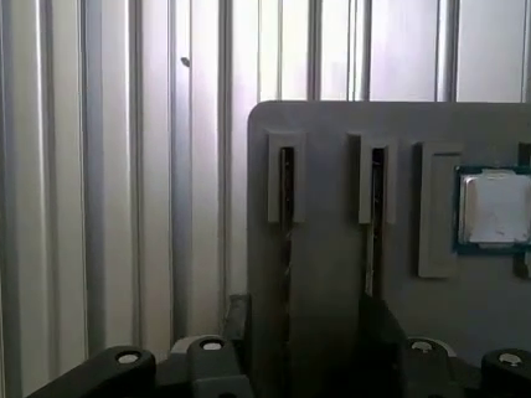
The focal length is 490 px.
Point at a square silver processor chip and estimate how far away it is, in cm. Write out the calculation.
Location: (496, 196)
Edge pixels: (495, 247), (498, 169)
Span in pixels = √((498 − 495)² + (247 − 169)²) = 78 px
Real span ≈ 3.3 cm
Distance from the camera = focal length × real span ÷ span in pixels = 490 × 3.3 ÷ 78 = 20.7 cm
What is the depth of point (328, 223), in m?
0.214
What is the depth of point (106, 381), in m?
0.095
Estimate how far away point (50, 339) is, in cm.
22.7
